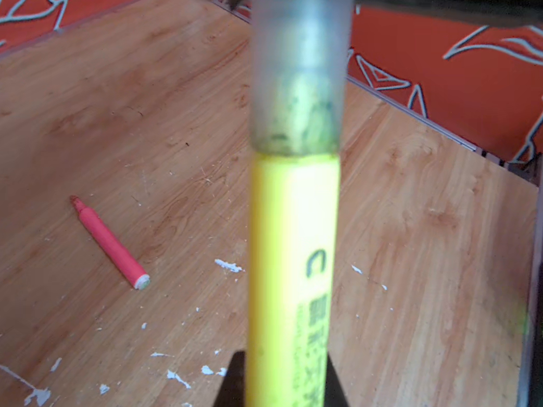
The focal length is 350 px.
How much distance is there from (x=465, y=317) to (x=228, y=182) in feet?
0.962

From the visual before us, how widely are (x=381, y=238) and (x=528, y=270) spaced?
0.608ft

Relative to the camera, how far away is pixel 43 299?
317mm

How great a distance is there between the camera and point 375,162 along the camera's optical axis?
48.6cm

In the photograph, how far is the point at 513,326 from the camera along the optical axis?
1.280ft

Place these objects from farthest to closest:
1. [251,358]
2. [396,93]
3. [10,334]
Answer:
[396,93] > [10,334] > [251,358]

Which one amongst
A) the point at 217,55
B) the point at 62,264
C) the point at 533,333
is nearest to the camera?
the point at 62,264

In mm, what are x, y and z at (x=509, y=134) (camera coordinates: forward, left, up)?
(580, -402, 110)

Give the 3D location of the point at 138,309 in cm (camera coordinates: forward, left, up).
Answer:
(32.8, 12.0, -8.8)

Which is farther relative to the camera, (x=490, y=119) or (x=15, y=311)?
(x=490, y=119)

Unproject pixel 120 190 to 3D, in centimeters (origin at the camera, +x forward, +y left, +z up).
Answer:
(38.9, 16.7, 1.5)

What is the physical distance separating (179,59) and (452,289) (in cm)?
47.3

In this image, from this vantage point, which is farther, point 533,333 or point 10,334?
point 533,333

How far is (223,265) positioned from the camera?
36.5cm

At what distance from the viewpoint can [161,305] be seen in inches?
13.15

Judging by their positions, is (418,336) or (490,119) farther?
(490,119)

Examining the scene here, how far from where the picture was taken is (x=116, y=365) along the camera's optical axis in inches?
11.91

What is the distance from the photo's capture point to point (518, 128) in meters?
0.568

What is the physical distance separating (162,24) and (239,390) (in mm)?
610

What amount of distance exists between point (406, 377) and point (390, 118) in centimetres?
34.9

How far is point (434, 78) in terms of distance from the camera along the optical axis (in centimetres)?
58.8

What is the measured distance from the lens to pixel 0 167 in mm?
376

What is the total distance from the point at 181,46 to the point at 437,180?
434 mm
